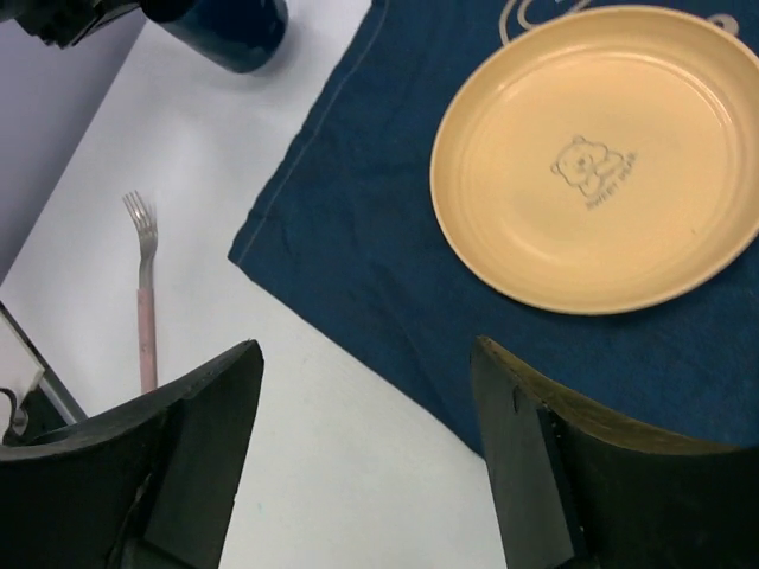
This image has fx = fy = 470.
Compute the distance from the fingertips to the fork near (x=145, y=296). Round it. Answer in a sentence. It measures 38 cm.
